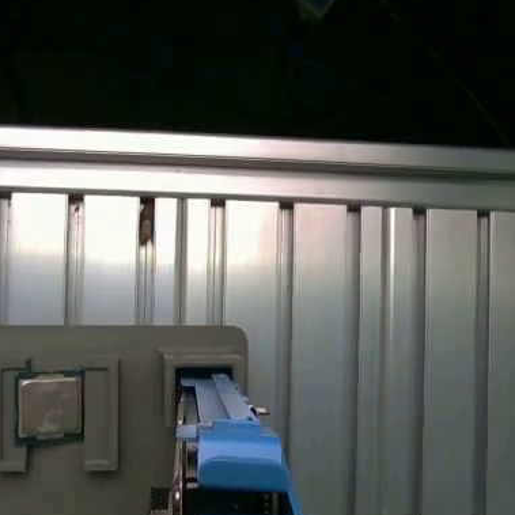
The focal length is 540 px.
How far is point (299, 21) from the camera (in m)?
1.17
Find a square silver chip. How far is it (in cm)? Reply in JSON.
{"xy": [50, 397], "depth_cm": 28.1}
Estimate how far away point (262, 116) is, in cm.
115.2
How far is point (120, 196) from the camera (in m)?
0.30
